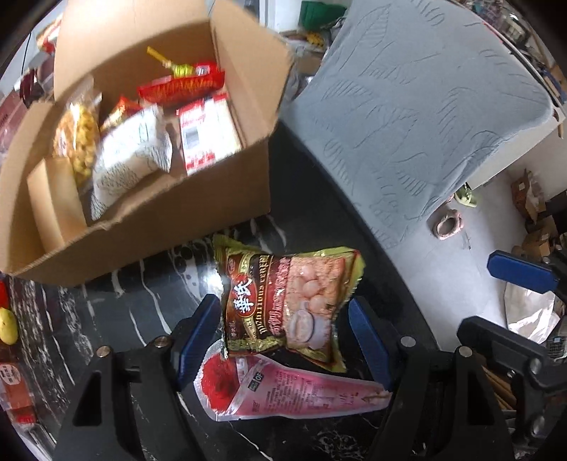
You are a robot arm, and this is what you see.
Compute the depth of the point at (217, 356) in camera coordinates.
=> 0.136 meters
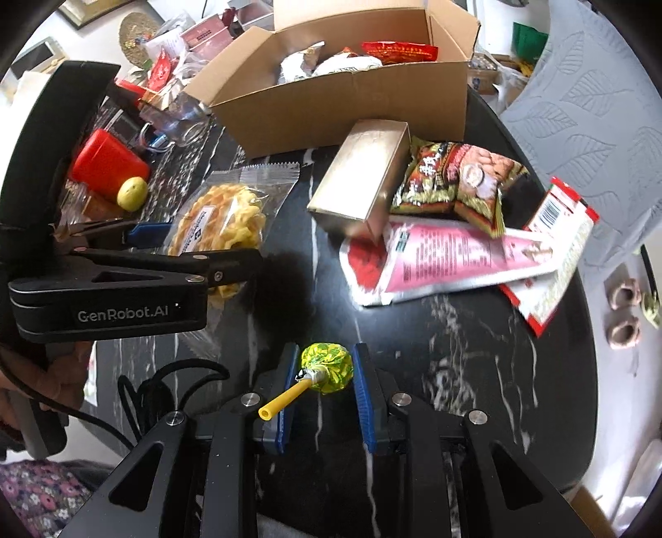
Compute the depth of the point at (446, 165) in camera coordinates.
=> 0.145 meters
